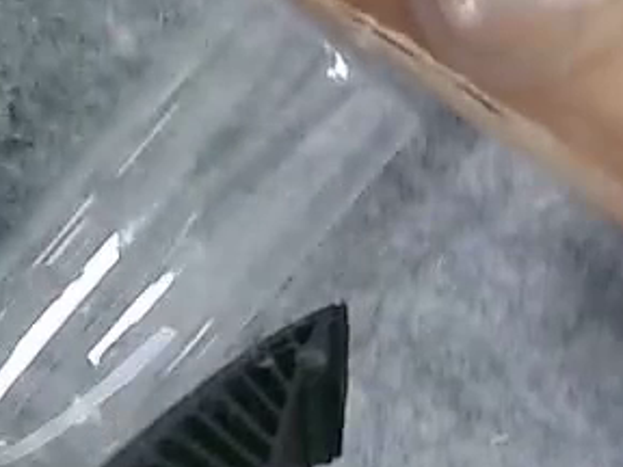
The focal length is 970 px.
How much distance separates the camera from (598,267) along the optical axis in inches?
7.52

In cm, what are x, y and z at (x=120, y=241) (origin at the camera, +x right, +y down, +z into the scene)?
(-3.8, 0.1, 20.5)

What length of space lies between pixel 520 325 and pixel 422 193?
33 mm

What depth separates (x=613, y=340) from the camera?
0.191m

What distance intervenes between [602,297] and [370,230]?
0.049m

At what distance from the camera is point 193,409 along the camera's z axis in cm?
11.2

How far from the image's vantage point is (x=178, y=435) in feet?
0.354

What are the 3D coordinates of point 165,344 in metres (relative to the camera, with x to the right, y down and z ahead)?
(-0.029, 0.022, 0.203)

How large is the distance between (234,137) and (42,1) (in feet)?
0.160

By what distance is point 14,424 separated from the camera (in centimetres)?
20.8

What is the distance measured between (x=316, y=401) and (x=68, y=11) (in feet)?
0.393

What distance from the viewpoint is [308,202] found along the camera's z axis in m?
0.199

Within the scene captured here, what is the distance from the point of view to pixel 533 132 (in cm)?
15.0

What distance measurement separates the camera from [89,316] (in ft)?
0.675

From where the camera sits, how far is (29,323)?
20.8cm

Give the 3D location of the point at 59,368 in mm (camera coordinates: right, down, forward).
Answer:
(-50, 27, 207)

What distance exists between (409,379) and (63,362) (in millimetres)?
69

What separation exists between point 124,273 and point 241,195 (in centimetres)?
2.8
